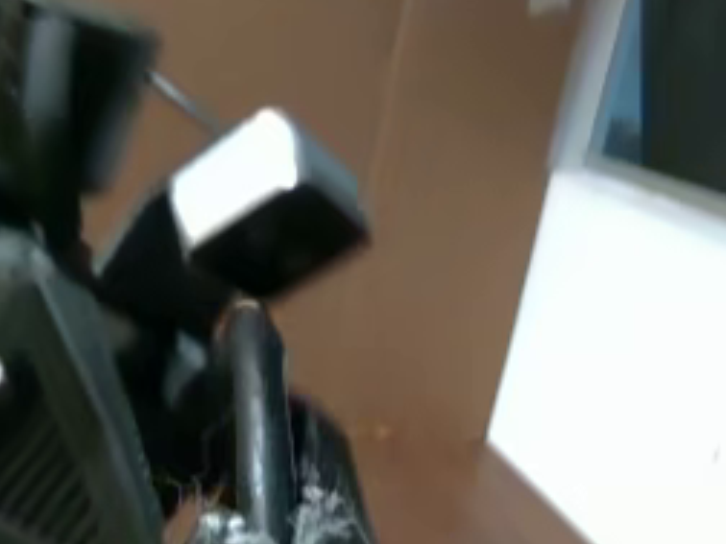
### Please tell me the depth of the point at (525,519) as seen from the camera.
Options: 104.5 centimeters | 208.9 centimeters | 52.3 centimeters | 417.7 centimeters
104.5 centimeters

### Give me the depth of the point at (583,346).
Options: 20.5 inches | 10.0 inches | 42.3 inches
42.3 inches

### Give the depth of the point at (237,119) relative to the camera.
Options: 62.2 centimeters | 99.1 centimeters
99.1 centimeters

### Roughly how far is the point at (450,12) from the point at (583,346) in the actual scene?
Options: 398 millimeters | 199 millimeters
398 millimeters

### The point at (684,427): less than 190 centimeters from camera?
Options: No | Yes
Yes

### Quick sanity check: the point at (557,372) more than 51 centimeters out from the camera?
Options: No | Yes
Yes

